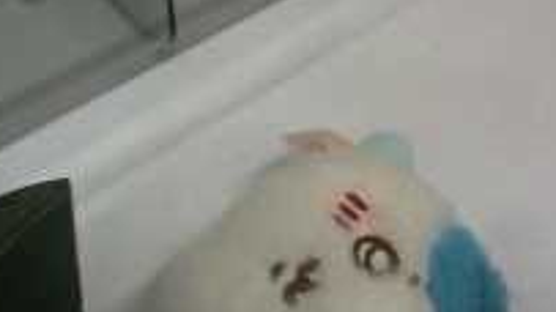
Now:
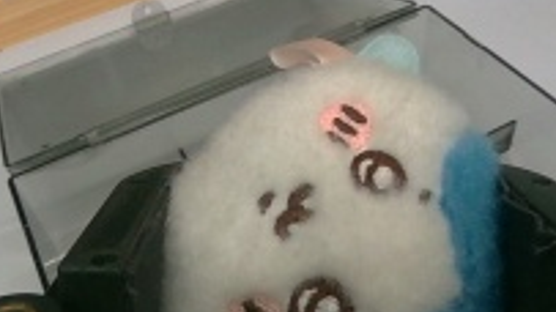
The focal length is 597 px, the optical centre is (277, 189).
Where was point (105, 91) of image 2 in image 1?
out of view
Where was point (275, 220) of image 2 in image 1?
moved
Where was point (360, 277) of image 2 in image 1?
moved
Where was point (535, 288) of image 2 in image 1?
on the gripper
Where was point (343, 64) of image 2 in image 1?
moved
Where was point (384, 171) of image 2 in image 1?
moved
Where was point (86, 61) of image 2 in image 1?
out of view
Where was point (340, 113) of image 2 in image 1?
moved
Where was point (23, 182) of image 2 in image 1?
out of view
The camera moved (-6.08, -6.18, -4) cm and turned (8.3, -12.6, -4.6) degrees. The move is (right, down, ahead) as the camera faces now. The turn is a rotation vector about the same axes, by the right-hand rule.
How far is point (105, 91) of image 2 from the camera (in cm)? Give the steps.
In image 1: out of view, so can't triangulate
Estimated depth ≈ 30.2 cm
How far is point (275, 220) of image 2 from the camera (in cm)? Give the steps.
In image 1: it moved, so can't triangulate
Estimated depth ≈ 7.2 cm
